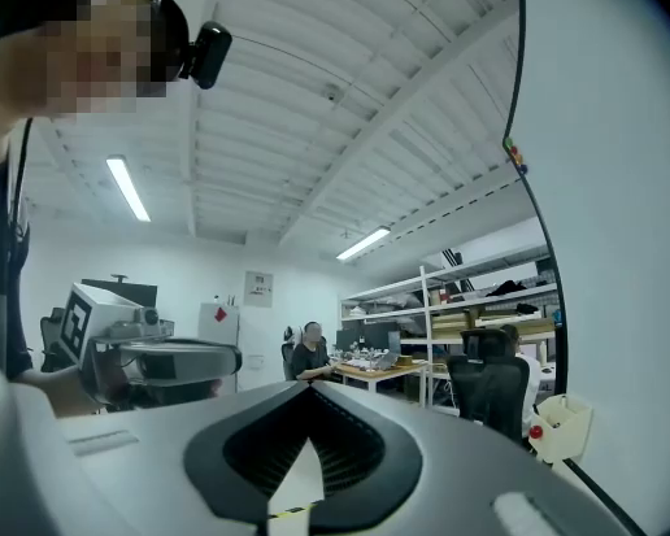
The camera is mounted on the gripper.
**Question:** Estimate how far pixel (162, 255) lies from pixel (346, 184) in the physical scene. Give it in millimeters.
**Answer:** 2861 mm

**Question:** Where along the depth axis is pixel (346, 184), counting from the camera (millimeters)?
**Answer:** 2277 mm

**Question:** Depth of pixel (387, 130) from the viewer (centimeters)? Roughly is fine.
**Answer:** 140 cm

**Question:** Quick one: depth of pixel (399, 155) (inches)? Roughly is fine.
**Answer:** 73 in

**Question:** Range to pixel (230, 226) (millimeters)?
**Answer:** 2975 mm

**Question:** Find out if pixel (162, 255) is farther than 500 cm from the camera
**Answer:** nope

